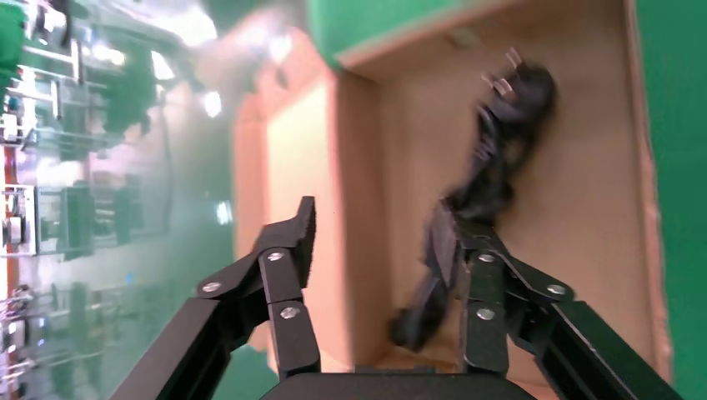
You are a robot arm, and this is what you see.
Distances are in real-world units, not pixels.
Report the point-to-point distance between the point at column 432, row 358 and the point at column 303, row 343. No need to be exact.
approximately 9 inches
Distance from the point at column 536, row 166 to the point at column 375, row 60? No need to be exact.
approximately 5 inches
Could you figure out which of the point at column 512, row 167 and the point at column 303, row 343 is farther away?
the point at column 512, row 167
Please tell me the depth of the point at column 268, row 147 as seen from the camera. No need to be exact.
approximately 15 inches
